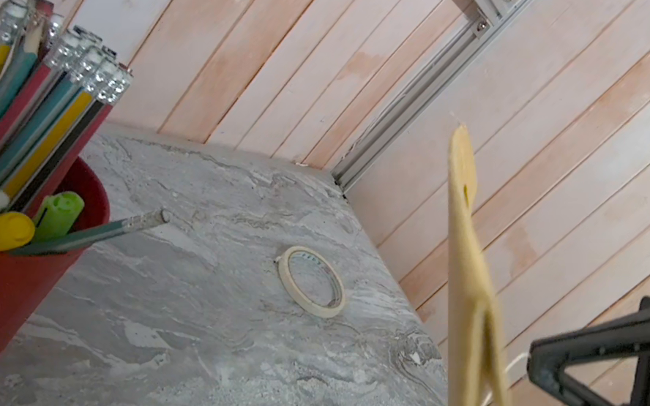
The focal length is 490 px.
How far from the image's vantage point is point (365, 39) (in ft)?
2.275

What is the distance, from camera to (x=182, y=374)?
0.422 metres

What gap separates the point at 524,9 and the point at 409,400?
574 millimetres

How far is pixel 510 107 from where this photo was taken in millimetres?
741

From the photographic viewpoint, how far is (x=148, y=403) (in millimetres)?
389

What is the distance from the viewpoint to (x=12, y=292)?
282 millimetres

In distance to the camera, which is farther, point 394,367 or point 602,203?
point 602,203

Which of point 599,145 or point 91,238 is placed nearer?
point 91,238

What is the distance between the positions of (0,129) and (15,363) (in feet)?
0.491

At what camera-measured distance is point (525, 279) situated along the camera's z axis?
2.353ft

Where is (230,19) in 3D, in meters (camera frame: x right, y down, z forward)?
(-0.092, -0.185, 0.574)

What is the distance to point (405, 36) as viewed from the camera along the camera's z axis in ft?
2.377

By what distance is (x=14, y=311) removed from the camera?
29.8cm

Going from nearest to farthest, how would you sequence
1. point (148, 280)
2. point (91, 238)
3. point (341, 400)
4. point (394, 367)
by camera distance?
point (91, 238) → point (148, 280) → point (341, 400) → point (394, 367)

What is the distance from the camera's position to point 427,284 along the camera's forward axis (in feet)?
2.663

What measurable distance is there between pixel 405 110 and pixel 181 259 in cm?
45.5

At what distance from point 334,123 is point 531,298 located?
0.402m

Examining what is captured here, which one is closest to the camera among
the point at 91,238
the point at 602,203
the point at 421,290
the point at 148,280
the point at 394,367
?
the point at 91,238

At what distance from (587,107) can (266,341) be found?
540 mm

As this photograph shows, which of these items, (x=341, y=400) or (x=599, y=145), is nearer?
(x=341, y=400)

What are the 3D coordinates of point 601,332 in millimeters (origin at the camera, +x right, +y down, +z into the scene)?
(131, 59, 210)

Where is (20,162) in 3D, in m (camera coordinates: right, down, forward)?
(-0.140, -0.019, 0.290)

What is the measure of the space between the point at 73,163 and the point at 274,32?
13.32 inches
